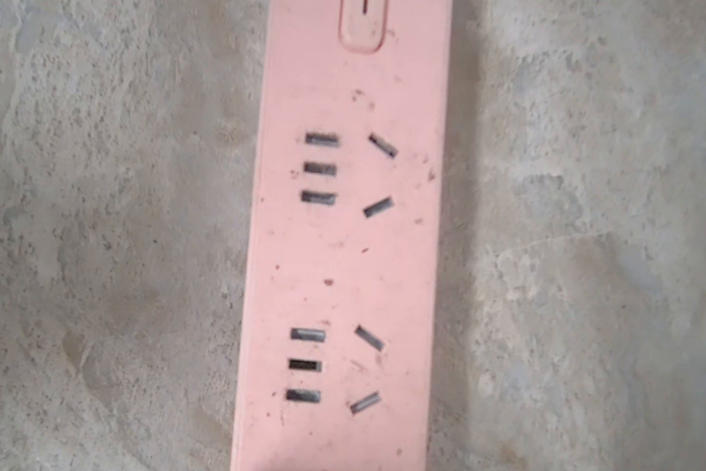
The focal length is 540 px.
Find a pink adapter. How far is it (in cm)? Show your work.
Position in the image: (330, 423)
Endpoints: (248, 259), (435, 279)
Apparent size = sqrt((435 - 248)**2 + (279 - 259)**2) = 188 px
Real size ~ 4.5 cm
Distance from the camera = focal length * real size / apparent size = 540 * 4.5 / 188 = 12.9 cm
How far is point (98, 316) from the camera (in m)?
0.148
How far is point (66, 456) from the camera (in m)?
0.144
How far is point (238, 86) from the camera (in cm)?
15.6
